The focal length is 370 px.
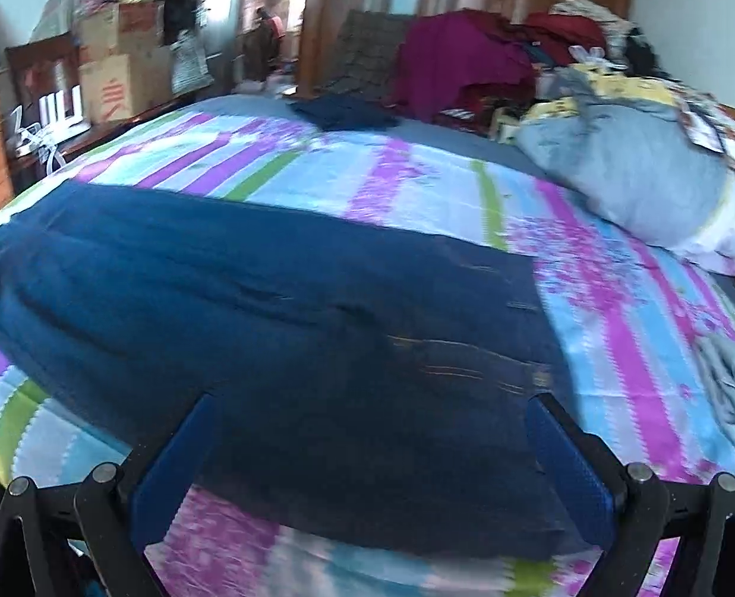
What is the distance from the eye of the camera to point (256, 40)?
2950mm

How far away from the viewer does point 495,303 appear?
18.18 inches

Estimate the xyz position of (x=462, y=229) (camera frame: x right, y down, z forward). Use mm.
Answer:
(163, -118, 610)

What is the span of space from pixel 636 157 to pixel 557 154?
1.337 ft

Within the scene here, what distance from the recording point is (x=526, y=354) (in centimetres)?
39.6

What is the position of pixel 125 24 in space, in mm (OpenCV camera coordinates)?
(-1086, -1210, 1008)

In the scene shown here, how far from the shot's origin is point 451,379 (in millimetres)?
351

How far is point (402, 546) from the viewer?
22.3 centimetres

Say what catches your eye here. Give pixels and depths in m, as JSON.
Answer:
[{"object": "pants", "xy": [268, 335], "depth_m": 0.361}, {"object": "small dark garment", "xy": [345, 112], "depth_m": 0.988}, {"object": "bed", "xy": [612, 323], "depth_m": 0.472}]

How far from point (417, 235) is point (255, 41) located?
3687 millimetres

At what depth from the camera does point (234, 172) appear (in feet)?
2.181

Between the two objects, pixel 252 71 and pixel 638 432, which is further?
pixel 252 71

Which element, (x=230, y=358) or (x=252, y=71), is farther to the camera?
(x=252, y=71)

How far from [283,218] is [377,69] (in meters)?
1.468

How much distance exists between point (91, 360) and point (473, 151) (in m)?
1.055

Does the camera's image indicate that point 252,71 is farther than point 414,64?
Yes

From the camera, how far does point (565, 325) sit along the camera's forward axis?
17.90 inches

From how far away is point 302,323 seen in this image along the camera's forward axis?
0.381 m
